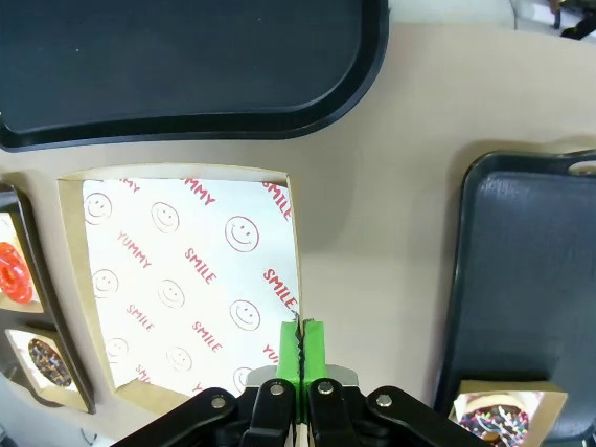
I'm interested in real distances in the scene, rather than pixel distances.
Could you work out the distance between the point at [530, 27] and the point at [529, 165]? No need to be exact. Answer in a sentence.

The distance separating the point at [530, 27] and the point at [529, 165] is roughly 12 cm.

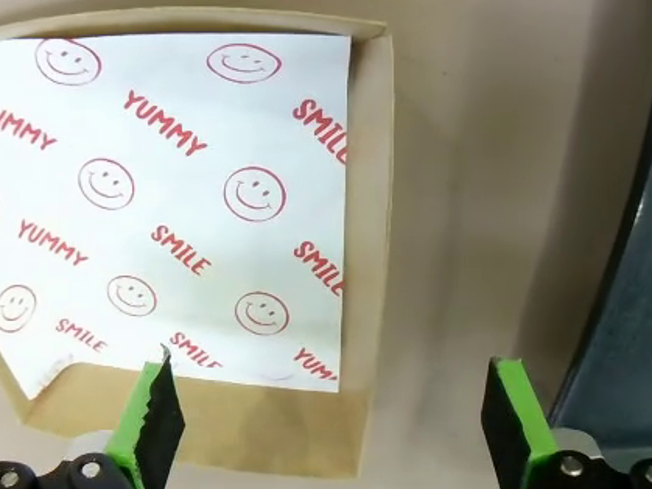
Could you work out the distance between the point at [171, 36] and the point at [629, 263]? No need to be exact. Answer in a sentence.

The distance separating the point at [171, 36] and the point at [629, 263] is roughly 14 cm.

